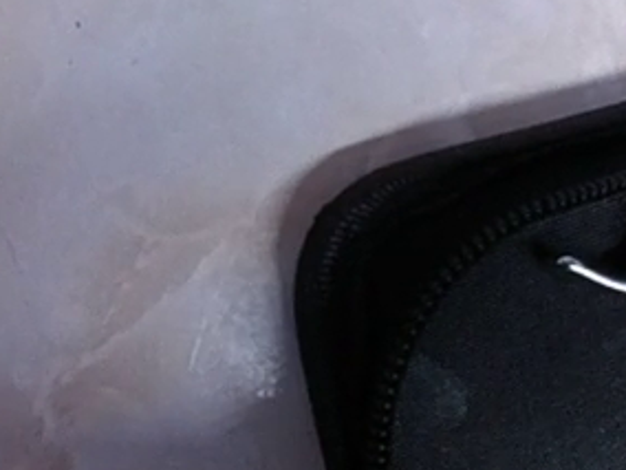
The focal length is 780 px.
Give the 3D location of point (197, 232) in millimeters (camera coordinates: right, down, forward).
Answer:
(-13, 0, 90)

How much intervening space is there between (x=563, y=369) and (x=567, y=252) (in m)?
0.017

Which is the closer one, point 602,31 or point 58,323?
point 58,323

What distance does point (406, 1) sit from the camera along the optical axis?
96 mm

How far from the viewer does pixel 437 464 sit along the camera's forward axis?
10.2 cm

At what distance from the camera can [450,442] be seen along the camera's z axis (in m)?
0.102

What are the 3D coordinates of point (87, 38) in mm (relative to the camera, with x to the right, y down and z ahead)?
(-25, -21, 82)

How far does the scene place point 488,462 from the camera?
0.346 ft

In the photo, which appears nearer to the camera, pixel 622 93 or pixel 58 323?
pixel 58 323

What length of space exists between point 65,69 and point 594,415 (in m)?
0.089

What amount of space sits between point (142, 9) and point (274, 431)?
54mm

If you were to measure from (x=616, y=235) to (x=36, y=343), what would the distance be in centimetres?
8.0

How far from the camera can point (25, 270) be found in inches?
3.27

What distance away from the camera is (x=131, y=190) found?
8.6 centimetres

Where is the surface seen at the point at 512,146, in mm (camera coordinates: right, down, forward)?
(27, -12, 104)

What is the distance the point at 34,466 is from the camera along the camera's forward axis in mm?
86

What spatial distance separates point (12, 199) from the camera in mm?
81

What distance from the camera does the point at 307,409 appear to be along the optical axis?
9.9 cm

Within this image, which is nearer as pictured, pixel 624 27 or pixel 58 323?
pixel 58 323

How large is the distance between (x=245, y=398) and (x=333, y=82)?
0.132 ft
